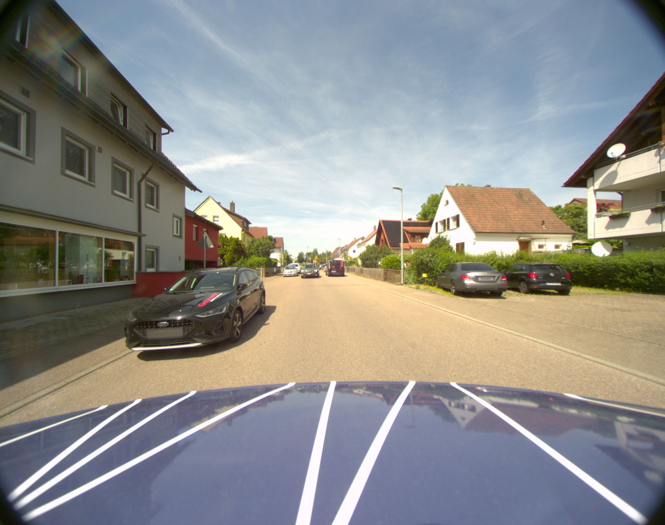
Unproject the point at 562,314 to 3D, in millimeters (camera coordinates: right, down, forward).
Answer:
(6988, 1496, 7143)

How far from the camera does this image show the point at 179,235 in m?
14.4

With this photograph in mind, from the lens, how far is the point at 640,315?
23.2ft

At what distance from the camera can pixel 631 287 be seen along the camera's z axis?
1086 centimetres

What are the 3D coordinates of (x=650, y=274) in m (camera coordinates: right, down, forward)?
(14.08, 0.42, 10.38)

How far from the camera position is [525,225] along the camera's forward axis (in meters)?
20.5

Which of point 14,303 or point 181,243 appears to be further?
point 181,243

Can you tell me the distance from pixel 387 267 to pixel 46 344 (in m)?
18.6

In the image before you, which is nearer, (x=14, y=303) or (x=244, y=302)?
(x=244, y=302)

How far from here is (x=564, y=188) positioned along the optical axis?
13876 mm

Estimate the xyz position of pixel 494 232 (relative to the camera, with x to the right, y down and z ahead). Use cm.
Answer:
(1333, -273, 1941)

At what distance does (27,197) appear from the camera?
20.7 feet

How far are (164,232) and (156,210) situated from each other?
4.10 ft

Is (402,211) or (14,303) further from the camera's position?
(402,211)

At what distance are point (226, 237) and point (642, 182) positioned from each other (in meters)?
31.5

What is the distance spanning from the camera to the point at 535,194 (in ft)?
78.1

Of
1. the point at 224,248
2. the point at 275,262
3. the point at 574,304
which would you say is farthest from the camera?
the point at 275,262

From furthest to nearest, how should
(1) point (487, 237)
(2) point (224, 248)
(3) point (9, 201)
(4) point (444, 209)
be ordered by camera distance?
(2) point (224, 248) > (4) point (444, 209) > (1) point (487, 237) > (3) point (9, 201)

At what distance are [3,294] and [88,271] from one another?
8.61ft

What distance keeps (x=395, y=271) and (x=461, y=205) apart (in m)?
10.9

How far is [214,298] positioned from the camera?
16.5ft

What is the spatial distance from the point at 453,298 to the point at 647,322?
195 inches

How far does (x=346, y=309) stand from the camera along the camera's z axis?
8.44m
